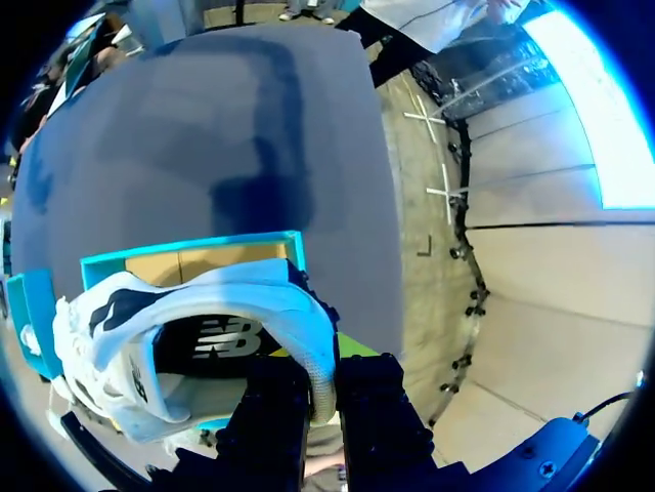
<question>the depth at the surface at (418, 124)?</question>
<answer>around 135 cm</answer>
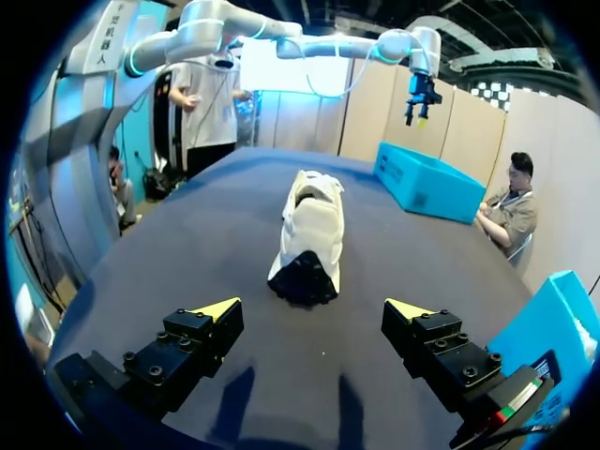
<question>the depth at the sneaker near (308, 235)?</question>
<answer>around 19 cm</answer>
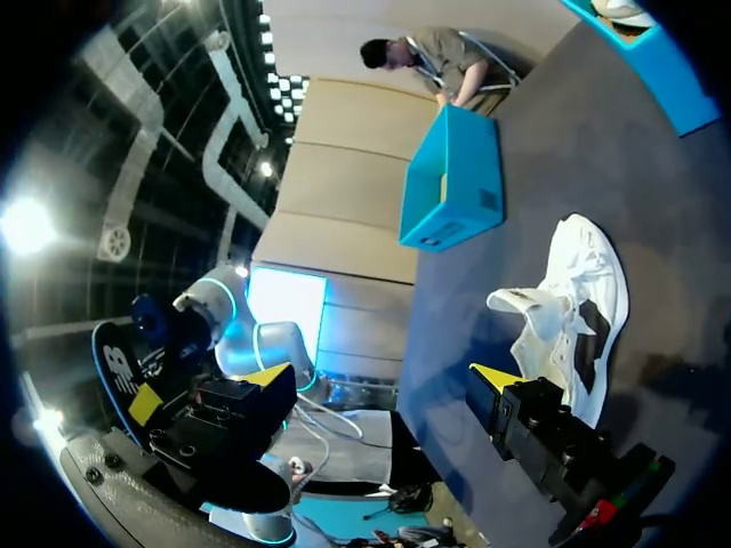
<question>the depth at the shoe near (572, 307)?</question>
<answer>around 18 cm</answer>
